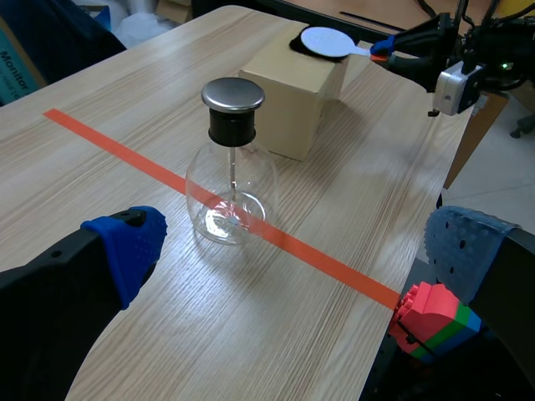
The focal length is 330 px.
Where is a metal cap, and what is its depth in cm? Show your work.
Pixel: (227, 95)
Edge pixels: (201, 95), (263, 95)
Span in pixels = 263 - 201 = 62 px
True span ≈ 4.7 cm
Distance from the camera = focal length × true span / span in pixels = 330 × 4.7 / 62 = 25.0 cm
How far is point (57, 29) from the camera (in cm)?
55.7
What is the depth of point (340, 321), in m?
0.30
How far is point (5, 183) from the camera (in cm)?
38.4
